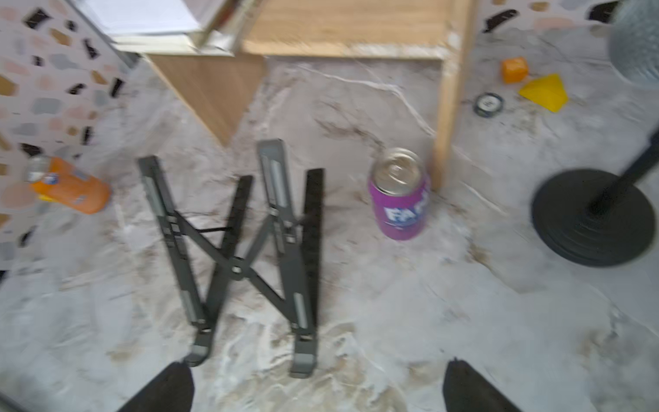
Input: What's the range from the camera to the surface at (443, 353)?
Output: Approximately 33.0 cm
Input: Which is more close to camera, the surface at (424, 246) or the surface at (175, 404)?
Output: The surface at (175, 404)
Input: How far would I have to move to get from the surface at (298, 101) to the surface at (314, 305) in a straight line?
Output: Approximately 34.8 cm
